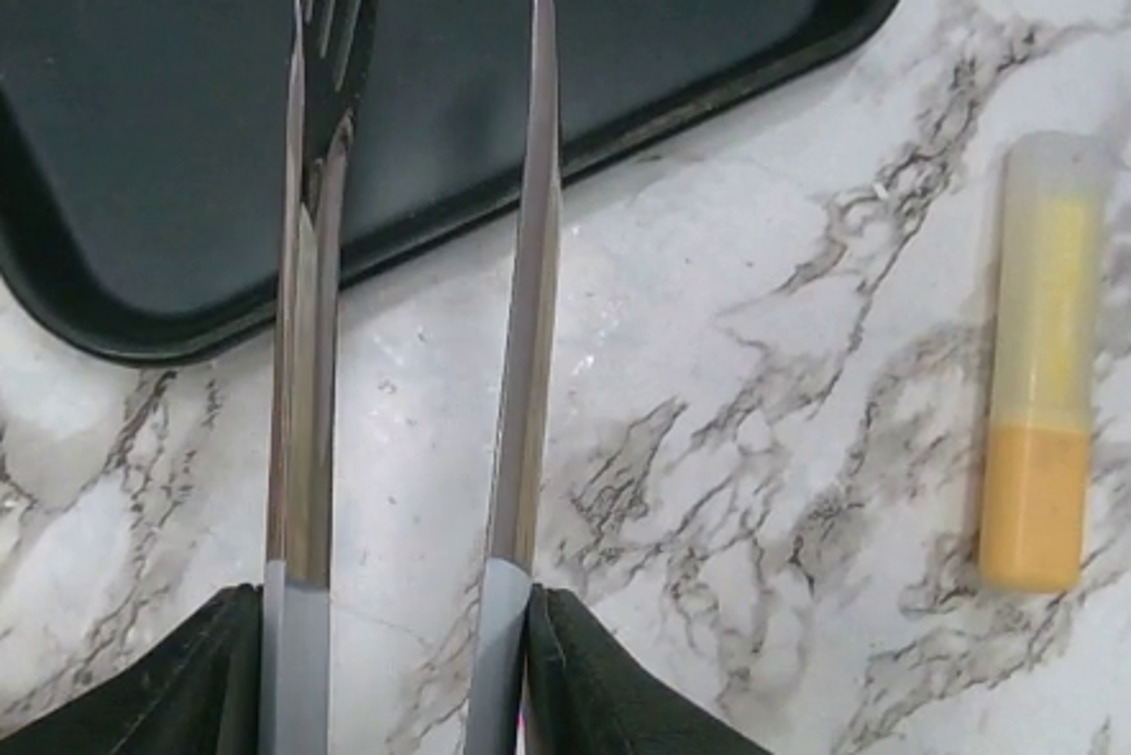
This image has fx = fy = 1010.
Checking: how far is the yellow tube from my camera right now?
A. 52.3 cm B. 36.5 cm C. 75.0 cm D. 25.4 cm
Answer: D
How broad is the yellow tube?
A. 1.1 cm B. 2.3 cm
Answer: B
Next: overall length of the yellow tube.
A. 6.0 cm B. 11.7 cm C. 3.1 cm
Answer: B
